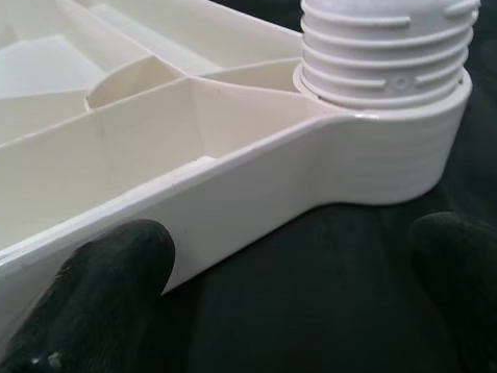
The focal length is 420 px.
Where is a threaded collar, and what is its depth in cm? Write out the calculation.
Position in the image: (386, 33)
Edges: (302, 29), (472, 29)
Apparent size = 472 - 302 = 170 px
Real size ≈ 4.5 cm
Distance from the camera = focal length × real size / apparent size = 420 × 4.5 / 170 = 11.1 cm
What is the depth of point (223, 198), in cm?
11.0
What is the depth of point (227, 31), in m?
0.205
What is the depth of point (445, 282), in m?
0.080
